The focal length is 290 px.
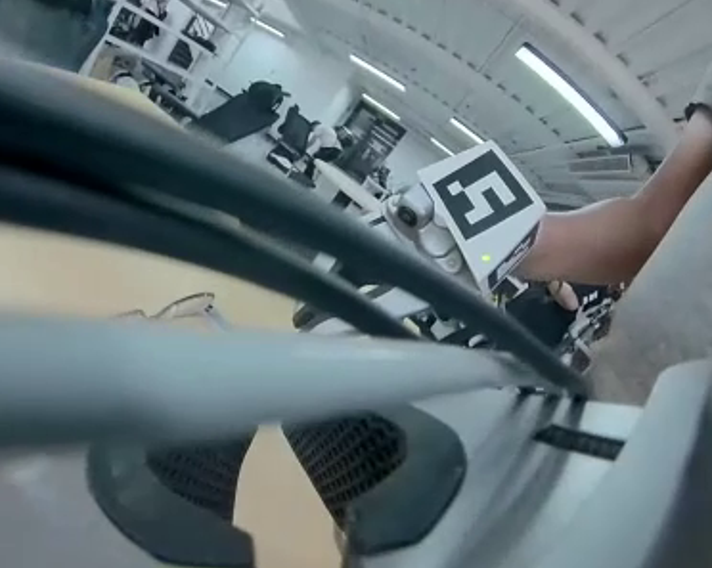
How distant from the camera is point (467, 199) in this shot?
0.207 m

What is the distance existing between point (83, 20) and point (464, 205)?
1.307 meters

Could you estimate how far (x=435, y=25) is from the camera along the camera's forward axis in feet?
9.195

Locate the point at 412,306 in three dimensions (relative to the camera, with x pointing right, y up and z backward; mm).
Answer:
(41, -17, -224)

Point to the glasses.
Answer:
[175, 301]

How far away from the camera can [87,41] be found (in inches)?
18.92

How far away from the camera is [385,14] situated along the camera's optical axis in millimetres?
3061

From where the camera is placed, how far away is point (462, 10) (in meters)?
2.259

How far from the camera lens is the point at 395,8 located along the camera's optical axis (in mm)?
2815

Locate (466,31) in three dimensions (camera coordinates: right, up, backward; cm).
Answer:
(149.6, 273.6, -261.3)

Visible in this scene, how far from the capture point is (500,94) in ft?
11.739

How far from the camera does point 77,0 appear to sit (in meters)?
0.362
